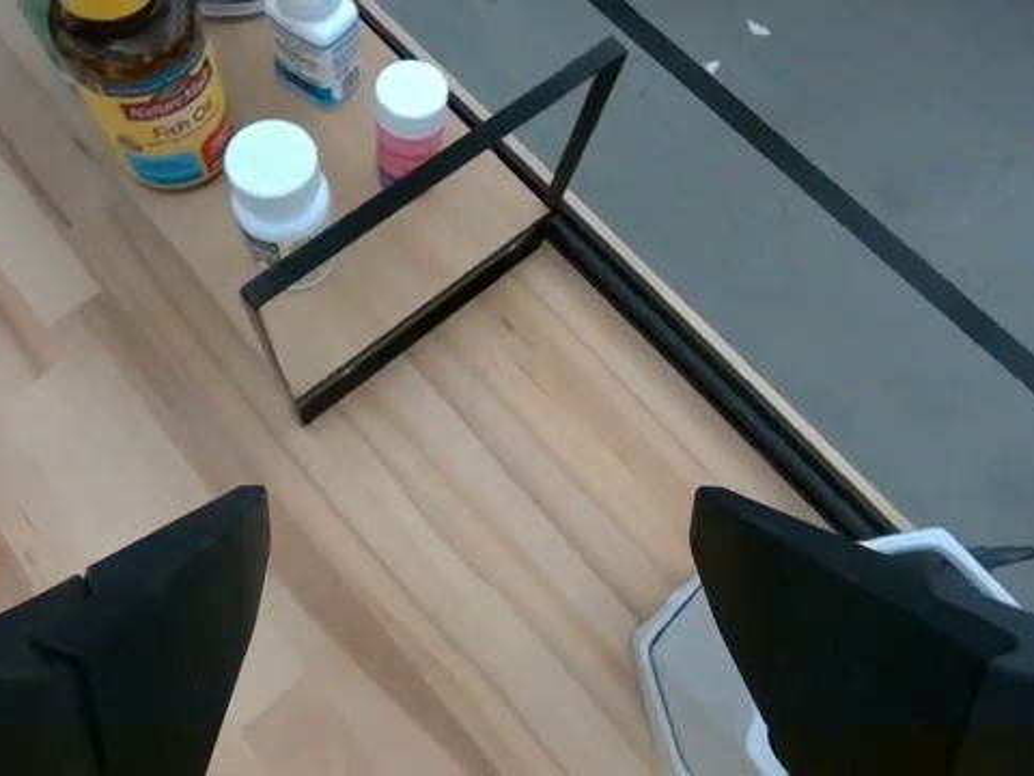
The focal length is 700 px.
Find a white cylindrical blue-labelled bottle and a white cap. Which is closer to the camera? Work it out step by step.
White cylindrical blue-labelled bottle: at (330, 72), depth ≈ 42.3 cm
White cap: at (412, 85), depth ≈ 36.6 cm
Compare the depths: 36.6 < 42.3
Closer: white cap
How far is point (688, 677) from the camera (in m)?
0.33
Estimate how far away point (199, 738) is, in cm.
8.2
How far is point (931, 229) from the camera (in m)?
1.53
